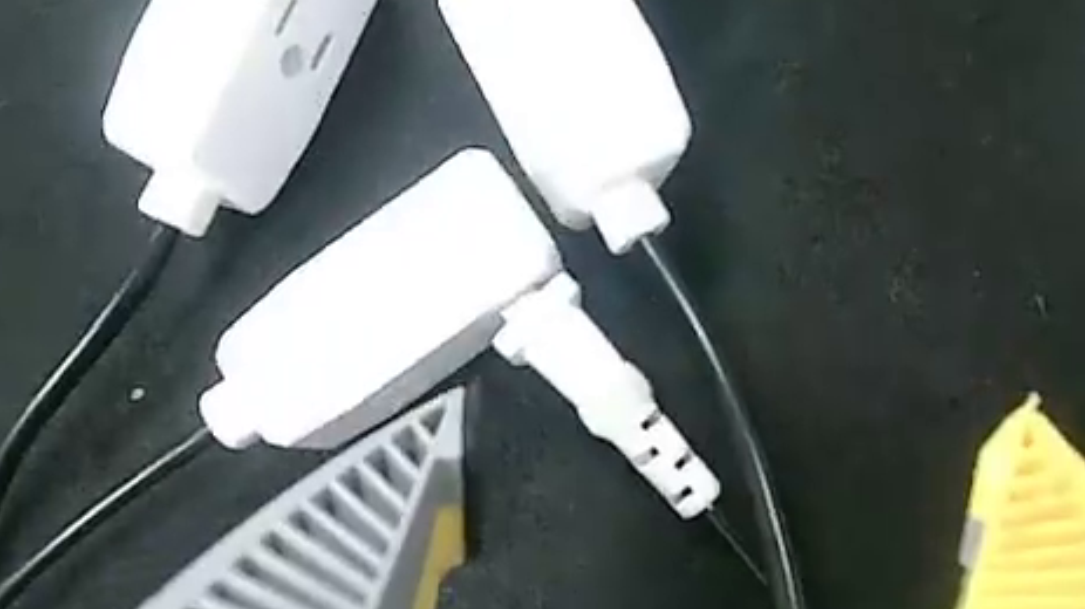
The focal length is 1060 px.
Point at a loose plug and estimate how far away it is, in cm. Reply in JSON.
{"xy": [610, 392], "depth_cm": 15.1}
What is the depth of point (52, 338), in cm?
18.2
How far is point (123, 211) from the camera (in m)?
0.187
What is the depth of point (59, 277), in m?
0.185
